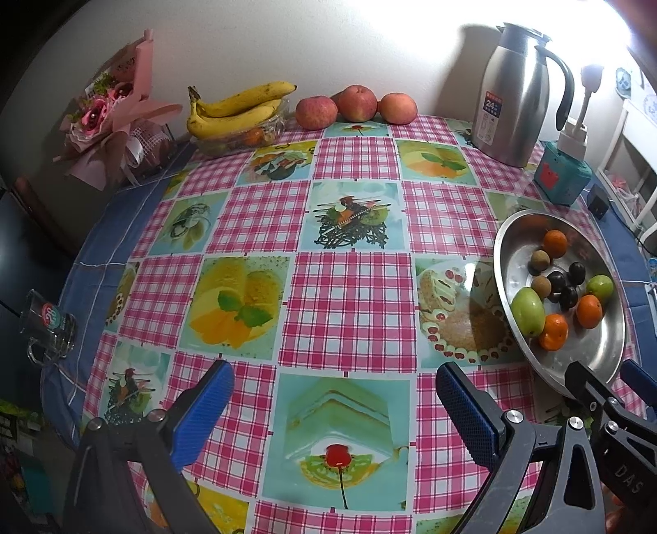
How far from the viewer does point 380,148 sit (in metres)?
0.35

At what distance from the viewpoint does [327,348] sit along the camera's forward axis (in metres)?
0.22

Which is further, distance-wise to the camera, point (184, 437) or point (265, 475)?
point (265, 475)

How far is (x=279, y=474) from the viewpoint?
16.7 cm

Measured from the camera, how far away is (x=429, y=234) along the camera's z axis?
0.27 m

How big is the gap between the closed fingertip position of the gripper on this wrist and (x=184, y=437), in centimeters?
8.5

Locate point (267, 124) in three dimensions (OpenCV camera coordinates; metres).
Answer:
(-0.114, -0.287, 0.359)

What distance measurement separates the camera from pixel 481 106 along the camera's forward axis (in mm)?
289

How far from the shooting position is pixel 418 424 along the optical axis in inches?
7.07

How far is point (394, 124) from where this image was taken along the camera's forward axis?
404 mm

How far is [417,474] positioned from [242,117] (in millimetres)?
547

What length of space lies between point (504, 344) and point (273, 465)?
0.24 meters

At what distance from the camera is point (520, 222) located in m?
0.23

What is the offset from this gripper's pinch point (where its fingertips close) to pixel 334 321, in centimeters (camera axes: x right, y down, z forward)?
(0.1, -0.6, 10.3)

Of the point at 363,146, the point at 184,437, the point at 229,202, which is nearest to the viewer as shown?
the point at 184,437

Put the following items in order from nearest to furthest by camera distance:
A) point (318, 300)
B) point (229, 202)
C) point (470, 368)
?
point (470, 368) < point (318, 300) < point (229, 202)

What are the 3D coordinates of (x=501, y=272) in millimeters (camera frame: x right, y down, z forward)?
(172, -17, 216)

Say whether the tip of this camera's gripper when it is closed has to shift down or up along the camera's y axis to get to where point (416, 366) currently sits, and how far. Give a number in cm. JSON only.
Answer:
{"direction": "down", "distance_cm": 3.2}

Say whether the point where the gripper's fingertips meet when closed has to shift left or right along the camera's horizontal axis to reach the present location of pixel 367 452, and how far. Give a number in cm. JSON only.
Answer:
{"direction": "right", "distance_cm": 2.8}

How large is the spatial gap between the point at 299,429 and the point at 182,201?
38.8cm

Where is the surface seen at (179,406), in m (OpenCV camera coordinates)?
(-0.053, 0.041, 0.069)

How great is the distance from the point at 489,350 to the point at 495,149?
0.35 meters

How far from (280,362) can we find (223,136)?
0.40 meters

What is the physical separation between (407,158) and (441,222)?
13.4cm

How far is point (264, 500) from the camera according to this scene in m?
0.15

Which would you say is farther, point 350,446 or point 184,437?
point 350,446

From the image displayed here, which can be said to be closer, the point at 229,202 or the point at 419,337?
the point at 419,337
